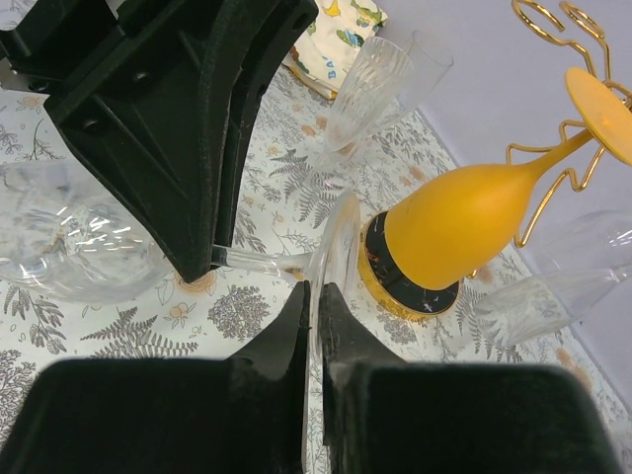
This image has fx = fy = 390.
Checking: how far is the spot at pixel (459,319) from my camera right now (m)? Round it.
That's 0.52 m.

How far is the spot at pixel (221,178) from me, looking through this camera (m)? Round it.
Approximately 0.16 m.

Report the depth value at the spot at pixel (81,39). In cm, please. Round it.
The camera is 13 cm from the spot at pixel (81,39).

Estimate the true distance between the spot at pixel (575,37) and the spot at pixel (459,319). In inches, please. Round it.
That's roughly 17 in.

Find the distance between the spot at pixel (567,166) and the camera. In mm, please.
Its depth is about 597 mm.

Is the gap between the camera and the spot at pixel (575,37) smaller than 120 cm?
yes

